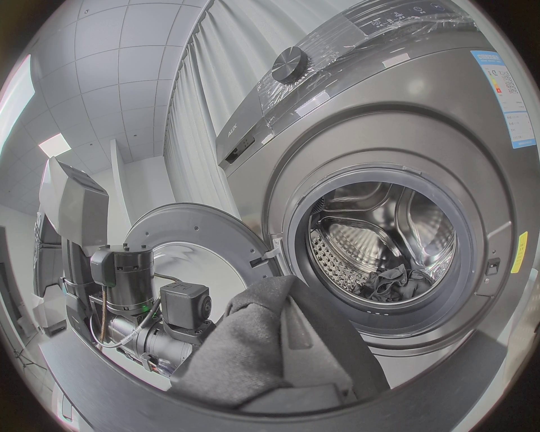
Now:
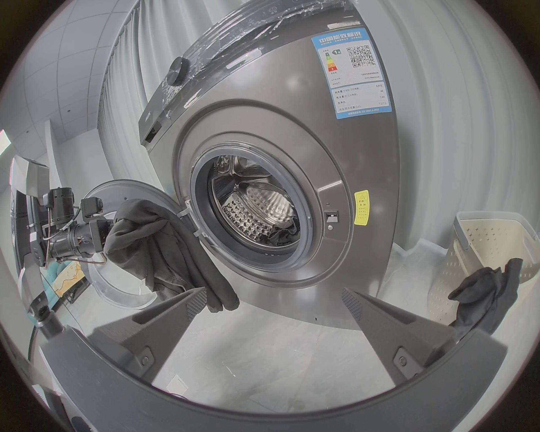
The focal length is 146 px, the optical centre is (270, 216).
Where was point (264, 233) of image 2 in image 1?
[360, 284]
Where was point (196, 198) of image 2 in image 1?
[294, 238]
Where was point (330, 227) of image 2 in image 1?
[487, 280]
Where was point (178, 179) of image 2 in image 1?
[269, 210]
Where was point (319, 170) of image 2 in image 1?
[493, 208]
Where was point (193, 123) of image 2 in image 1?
[313, 135]
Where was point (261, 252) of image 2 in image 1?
[363, 310]
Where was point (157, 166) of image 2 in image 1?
[237, 193]
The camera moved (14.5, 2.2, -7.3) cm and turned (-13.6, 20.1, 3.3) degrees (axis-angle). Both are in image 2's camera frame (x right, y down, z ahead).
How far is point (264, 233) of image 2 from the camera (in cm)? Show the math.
Same point in image 1: (360, 284)
Lens distortion: too large to triangulate
Depth ≈ 53.2 cm
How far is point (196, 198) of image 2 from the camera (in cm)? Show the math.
Same point in image 1: (294, 238)
Lens distortion: too large to triangulate
Depth ≈ 36.4 cm
